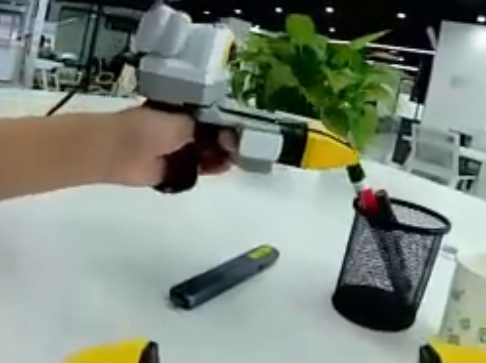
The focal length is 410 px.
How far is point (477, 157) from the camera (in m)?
3.048
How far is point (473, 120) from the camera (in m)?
4.684
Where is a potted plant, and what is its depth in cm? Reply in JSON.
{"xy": [303, 75], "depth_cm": 77.3}
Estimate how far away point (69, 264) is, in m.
0.317
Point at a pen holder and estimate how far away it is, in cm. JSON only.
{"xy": [393, 250], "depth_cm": 31.0}
